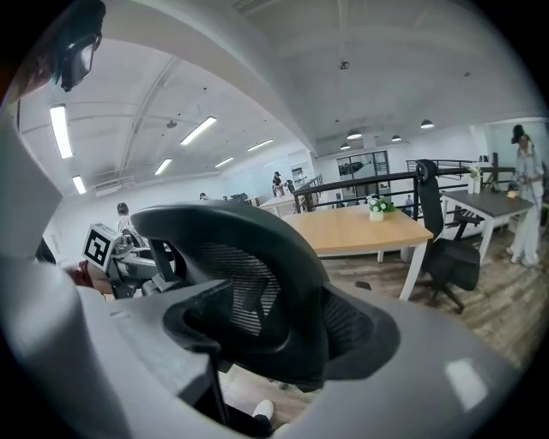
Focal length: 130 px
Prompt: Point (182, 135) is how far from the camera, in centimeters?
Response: 328.6 cm.

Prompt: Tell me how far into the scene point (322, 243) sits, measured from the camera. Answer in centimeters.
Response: The camera is 79.0 cm from point (322, 243).

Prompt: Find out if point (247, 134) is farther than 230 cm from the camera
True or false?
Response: True.

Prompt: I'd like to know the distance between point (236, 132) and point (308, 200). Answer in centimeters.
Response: My estimate is 489.0 cm.

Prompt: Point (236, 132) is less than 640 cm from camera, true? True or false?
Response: True.

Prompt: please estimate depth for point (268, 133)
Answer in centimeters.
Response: Estimated at 535.1 cm.

